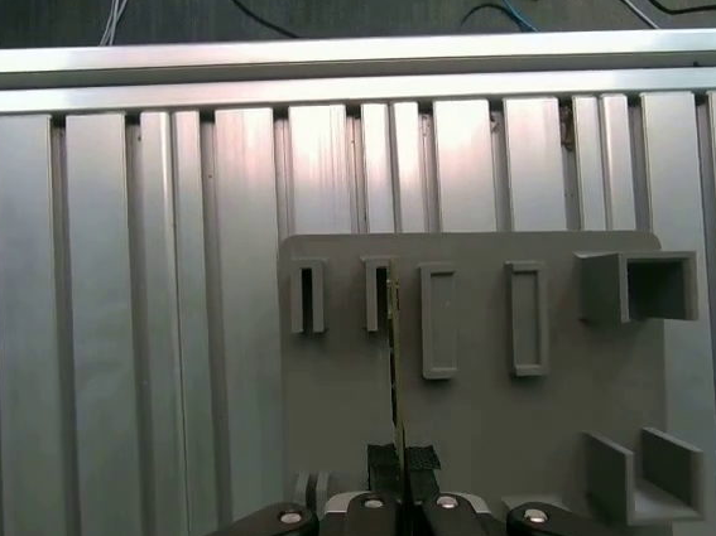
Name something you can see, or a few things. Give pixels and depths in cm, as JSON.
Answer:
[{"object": "grey slotted holder plate", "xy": [560, 421], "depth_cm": 26.3}]

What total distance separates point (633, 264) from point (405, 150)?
0.134 meters

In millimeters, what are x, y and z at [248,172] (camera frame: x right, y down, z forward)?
(-60, -52, 274)

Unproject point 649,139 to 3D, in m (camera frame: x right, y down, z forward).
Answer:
(0.166, -0.073, 0.279)

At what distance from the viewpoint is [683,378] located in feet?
0.888

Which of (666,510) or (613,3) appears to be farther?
(613,3)

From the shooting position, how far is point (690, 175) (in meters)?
0.278

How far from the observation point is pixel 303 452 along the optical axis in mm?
259

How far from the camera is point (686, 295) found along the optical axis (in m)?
0.231

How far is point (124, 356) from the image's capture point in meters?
0.266

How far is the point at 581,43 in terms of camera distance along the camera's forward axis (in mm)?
279

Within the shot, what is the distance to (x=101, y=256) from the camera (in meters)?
0.269

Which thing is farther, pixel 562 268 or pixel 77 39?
pixel 77 39

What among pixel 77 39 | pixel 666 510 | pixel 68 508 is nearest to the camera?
pixel 666 510

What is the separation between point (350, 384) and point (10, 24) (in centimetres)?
130.6

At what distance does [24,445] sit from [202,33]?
1072 mm

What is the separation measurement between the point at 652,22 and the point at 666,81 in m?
1.125

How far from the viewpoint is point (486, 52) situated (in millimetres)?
277
